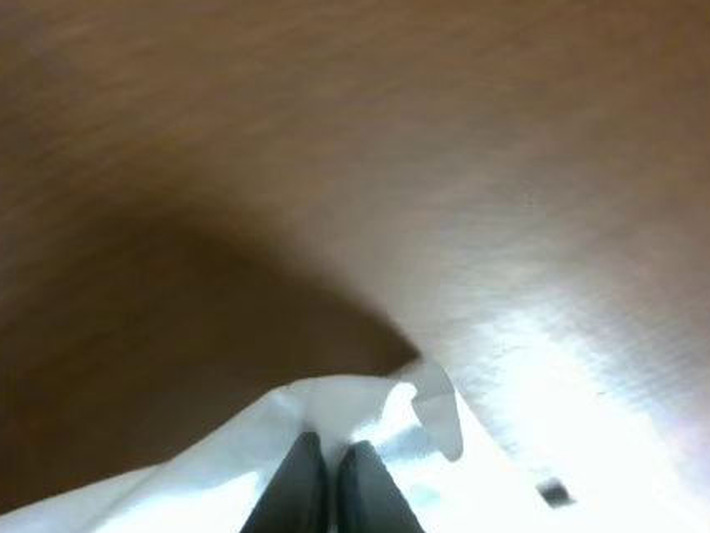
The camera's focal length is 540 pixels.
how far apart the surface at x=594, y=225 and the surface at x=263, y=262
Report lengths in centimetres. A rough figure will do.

about 13 cm

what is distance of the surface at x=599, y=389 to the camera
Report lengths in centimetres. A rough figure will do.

about 24 cm

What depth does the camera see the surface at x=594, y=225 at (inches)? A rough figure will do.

about 8 in

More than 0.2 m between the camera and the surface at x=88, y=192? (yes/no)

no

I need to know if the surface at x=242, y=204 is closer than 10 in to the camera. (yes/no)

yes

